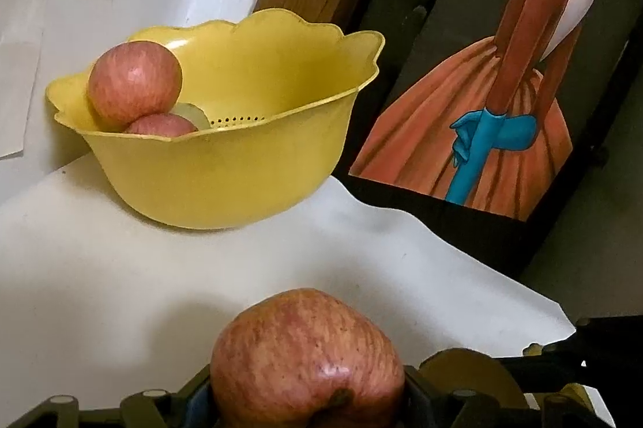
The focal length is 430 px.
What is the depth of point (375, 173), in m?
0.75
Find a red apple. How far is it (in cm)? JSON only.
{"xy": [307, 381], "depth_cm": 11.5}
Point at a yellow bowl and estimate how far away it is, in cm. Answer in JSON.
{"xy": [275, 82], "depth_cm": 32.6}
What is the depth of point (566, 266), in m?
1.22
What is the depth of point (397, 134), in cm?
70.8
